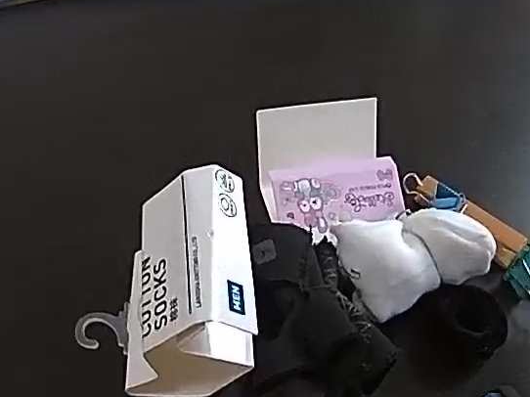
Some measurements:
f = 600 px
Operator: how long is the white cardboard box seen at (194, 290) actually, not in the image
Answer in centimetres. No need to be exact. Spell it out.
Robot: eight centimetres
Operator: Please tell me the depth of the white cardboard box seen at (194, 290) as seen from the camera. Answer in centimetres. No need to be exact. Spell it out.
Robot: nineteen centimetres
